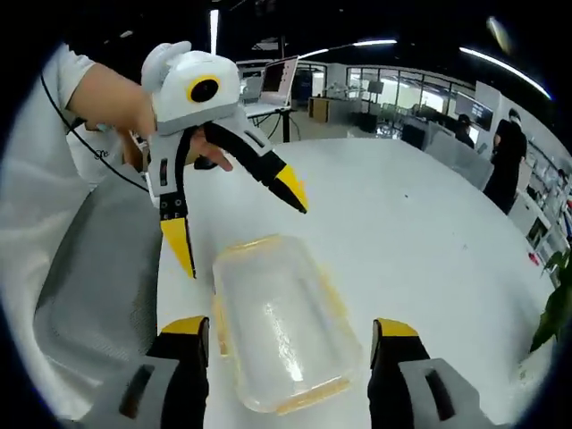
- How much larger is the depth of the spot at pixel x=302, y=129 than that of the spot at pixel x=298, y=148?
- 3.009 m
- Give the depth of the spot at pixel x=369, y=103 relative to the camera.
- 3.862 m
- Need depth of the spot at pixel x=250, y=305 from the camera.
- 0.232 m
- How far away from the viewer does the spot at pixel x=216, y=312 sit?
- 0.223 m
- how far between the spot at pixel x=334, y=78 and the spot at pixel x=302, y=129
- 2.587 m
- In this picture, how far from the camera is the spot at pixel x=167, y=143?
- 0.130 m
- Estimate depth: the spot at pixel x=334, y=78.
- 4.138 m
